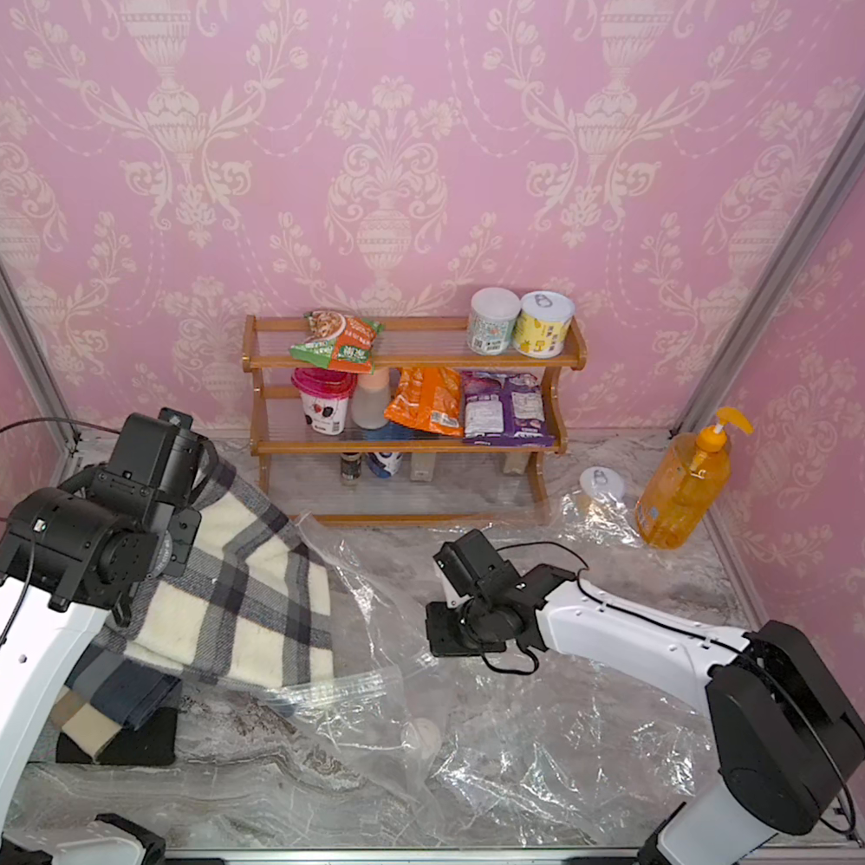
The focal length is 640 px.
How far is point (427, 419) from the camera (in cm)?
101.2
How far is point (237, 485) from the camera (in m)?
0.75
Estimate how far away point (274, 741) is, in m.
0.87
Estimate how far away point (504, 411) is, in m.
1.01
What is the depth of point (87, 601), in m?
0.42
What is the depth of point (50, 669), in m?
0.41
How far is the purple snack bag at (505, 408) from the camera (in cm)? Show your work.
Physical span ≈ 12.7 cm
Edges: (465, 408), (545, 408)
Span in pixels = 545 − 465 = 80 px
Depth = focal length × physical span ÷ span in pixels = 640 × 12.7 ÷ 80 = 101.6 cm
